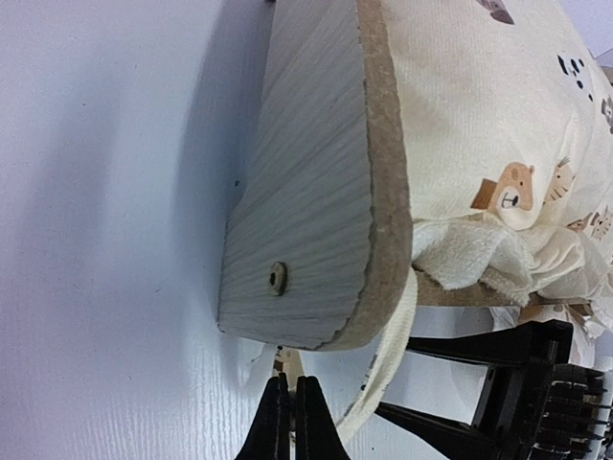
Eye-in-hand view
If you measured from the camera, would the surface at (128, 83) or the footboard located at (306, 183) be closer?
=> the footboard located at (306, 183)
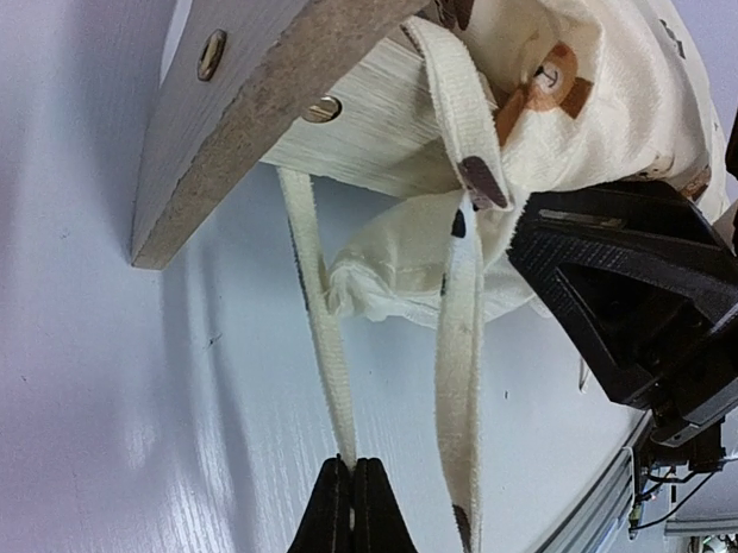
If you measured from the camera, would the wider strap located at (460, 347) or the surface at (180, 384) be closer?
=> the wider strap located at (460, 347)
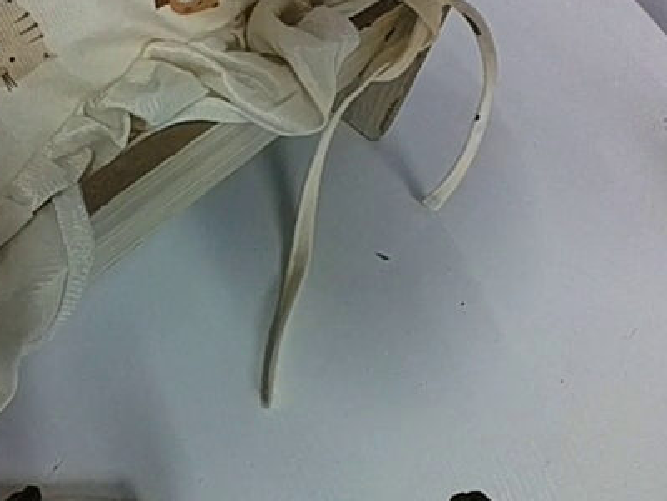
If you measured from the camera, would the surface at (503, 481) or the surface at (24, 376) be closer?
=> the surface at (24, 376)
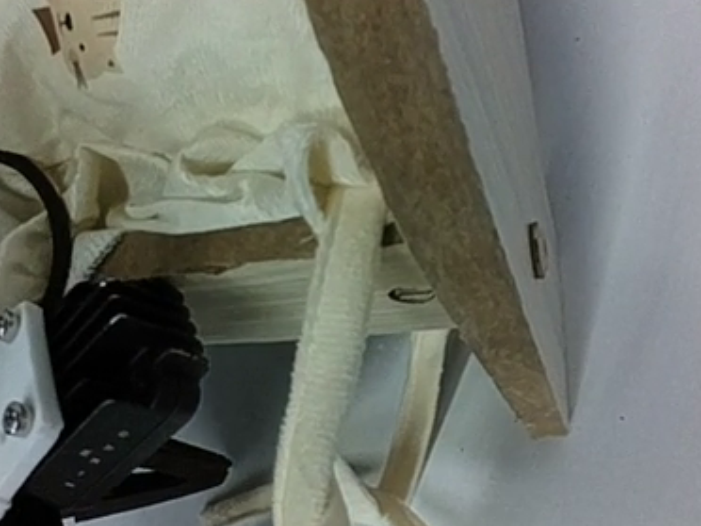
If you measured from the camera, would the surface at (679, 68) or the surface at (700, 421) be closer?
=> the surface at (700, 421)
